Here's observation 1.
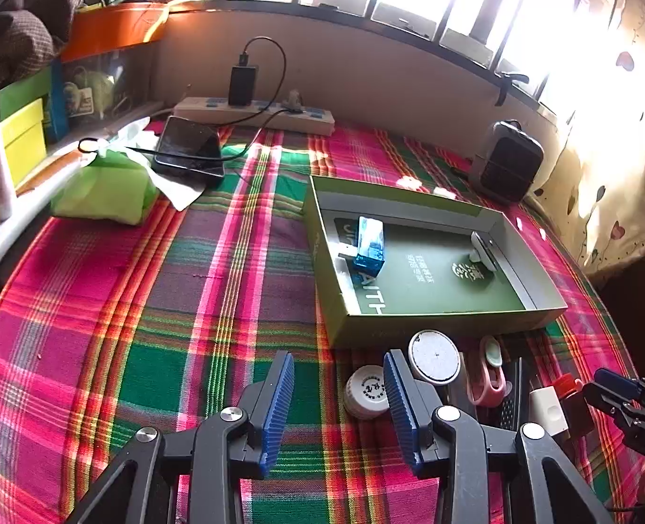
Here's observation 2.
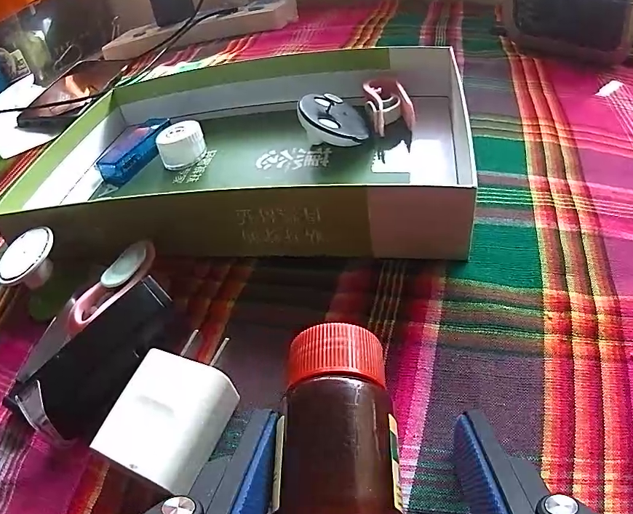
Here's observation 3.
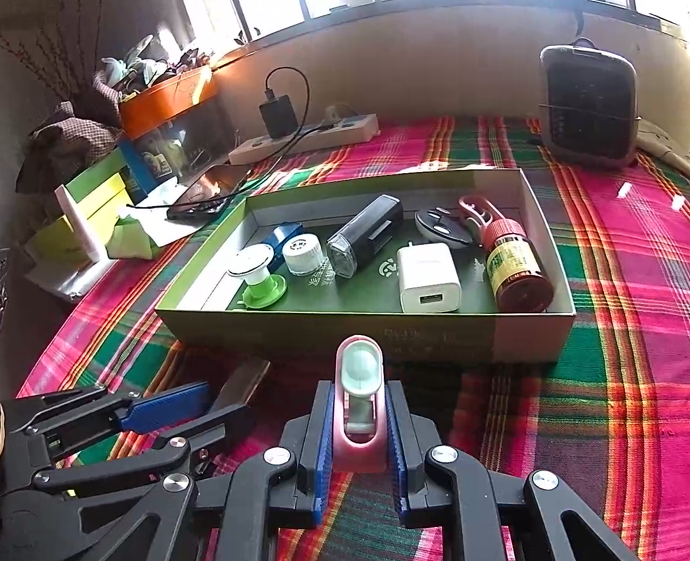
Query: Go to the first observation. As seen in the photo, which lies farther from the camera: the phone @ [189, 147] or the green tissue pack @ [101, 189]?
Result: The phone, I'd say.
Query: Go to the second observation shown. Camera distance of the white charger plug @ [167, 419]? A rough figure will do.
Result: The camera is 12 cm from the white charger plug @ [167, 419].
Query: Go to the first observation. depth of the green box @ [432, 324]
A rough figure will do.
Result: Maybe 16 cm.
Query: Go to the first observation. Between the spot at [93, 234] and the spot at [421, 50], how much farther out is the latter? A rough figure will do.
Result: The gap is 24 cm.
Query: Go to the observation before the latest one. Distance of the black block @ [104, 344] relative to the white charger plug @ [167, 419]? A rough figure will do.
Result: Looks like 4 cm.
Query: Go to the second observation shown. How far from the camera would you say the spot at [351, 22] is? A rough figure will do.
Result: About 44 cm from the camera.
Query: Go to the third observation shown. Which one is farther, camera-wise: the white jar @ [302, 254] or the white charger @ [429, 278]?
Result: The farther one is the white jar.
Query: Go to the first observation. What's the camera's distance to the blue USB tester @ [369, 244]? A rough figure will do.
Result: Its depth is about 22 cm.
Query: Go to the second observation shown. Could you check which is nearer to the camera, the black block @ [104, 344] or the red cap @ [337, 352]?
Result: the red cap
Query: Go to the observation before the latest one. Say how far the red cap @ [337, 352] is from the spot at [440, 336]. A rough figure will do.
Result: About 5 cm apart.
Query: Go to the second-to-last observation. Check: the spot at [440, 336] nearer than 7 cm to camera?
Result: No
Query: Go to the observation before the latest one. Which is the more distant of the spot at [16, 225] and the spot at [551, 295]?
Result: Probably the spot at [16, 225].
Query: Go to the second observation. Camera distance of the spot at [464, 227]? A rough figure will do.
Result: Depth: 15 cm.
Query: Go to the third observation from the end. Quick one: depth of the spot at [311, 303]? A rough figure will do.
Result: Depth: 19 cm.
